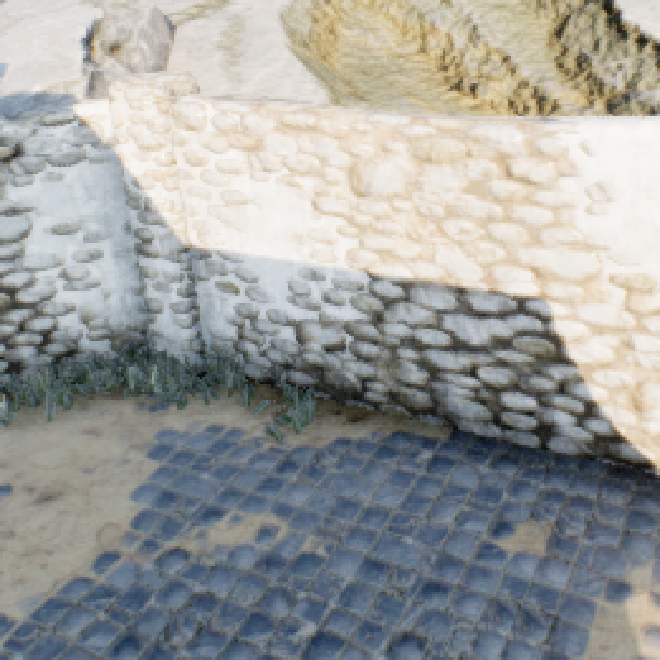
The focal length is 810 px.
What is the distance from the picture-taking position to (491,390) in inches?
294

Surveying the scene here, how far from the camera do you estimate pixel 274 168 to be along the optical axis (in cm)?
757

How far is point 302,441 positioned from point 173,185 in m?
2.82

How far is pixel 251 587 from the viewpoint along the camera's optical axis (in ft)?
21.5

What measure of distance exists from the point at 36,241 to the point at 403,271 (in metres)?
4.06

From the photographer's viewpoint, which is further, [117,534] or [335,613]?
[117,534]

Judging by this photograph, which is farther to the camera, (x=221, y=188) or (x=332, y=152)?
(x=221, y=188)

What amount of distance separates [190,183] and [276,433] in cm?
259

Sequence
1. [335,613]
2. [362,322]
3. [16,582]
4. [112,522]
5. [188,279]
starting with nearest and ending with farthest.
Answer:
[335,613]
[16,582]
[112,522]
[362,322]
[188,279]

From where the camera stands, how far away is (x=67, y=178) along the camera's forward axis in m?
8.48

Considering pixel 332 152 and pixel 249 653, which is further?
pixel 332 152

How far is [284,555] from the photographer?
678cm

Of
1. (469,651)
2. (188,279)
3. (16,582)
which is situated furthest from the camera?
(188,279)

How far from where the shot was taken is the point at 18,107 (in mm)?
9075

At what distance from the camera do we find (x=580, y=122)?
5988 millimetres

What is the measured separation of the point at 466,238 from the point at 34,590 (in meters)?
4.30

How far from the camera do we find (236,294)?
8.56 m

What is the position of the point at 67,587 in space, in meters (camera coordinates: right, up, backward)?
(-1.96, -1.83, -6.77)

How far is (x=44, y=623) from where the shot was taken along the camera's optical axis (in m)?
6.50

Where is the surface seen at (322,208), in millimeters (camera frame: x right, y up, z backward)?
(-67, 1162, -7506)

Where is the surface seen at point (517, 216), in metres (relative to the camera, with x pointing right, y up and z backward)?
(1.54, 0.95, -6.54)

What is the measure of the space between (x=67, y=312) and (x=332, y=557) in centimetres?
428

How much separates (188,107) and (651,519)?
542cm
